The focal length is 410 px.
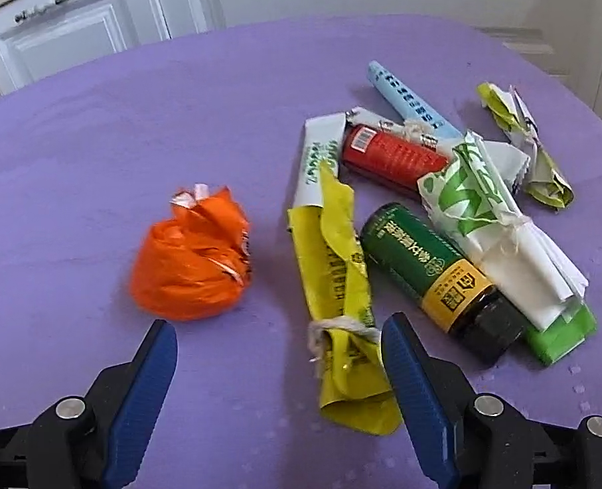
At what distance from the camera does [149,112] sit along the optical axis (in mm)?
278

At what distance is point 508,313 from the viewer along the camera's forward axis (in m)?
0.12

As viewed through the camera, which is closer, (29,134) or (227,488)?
(227,488)

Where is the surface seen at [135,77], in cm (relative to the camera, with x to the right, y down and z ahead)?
(-14.8, -15.0, 32.5)

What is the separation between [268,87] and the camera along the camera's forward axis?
27.7cm

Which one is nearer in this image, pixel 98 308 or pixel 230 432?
pixel 230 432

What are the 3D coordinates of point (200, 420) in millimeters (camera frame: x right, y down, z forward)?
(-33, 60, 126)

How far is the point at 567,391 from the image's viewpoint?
0.11 m

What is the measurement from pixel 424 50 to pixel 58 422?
33.8cm

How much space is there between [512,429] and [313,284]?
0.273 ft

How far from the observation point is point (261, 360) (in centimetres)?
13.9

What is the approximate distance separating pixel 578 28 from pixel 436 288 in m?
0.81

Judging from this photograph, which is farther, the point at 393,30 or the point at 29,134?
the point at 393,30

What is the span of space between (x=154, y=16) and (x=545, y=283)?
0.67 m

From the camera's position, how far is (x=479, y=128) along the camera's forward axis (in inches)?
8.49

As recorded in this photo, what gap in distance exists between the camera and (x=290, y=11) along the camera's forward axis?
586 millimetres

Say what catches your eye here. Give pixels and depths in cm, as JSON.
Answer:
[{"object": "green bottle", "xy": [437, 276], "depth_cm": 13.1}, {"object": "yellow wrapper", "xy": [338, 302], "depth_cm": 13.2}, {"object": "orange crumpled bag", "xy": [192, 262], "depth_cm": 13.0}]

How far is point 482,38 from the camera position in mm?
318
